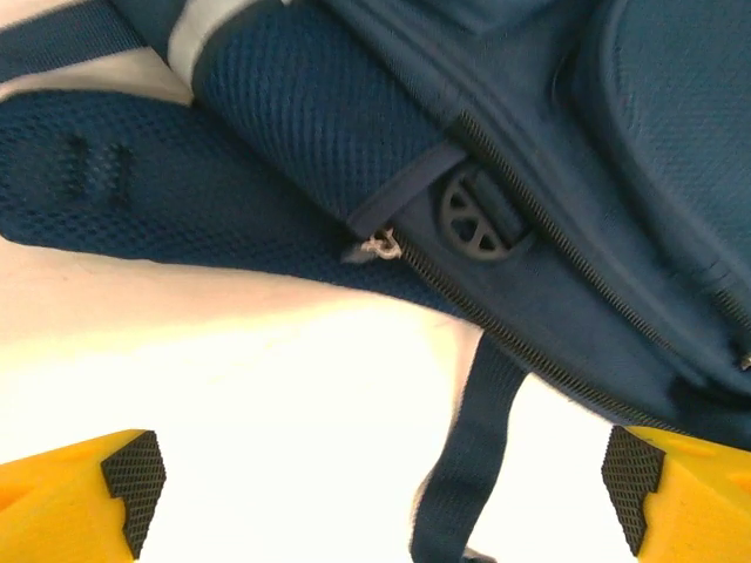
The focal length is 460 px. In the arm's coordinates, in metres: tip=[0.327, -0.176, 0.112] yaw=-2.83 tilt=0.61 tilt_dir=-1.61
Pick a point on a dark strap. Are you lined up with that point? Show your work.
Dark strap: at (462, 459)
Where the gripper would land if it went straight down: (329, 396)
Error right in the picture ≈ 0.054 m
Error up in the picture ≈ -0.027 m
Picture right, in the arm's axes = (cos(yaw), sin(yaw)) = (cos(-2.83), sin(-2.83)) = (-0.952, -0.307)
Picture up, in the arm's axes = (-sin(yaw), cos(yaw)) = (0.307, -0.952)
Move = error right × picture right + error up × picture up = 0.054 × (-0.952, -0.307) + (-0.027) × (0.307, -0.952) = (-0.060, 0.009) m
New position = tip + move = (0.327, -0.176) + (-0.060, 0.009) = (0.267, -0.167) m
Distance to move = √((-0.060)² + 0.009²) = 0.061 m
Lined up (within 0.02 m)? 0.061 ≥ 0.02, so no
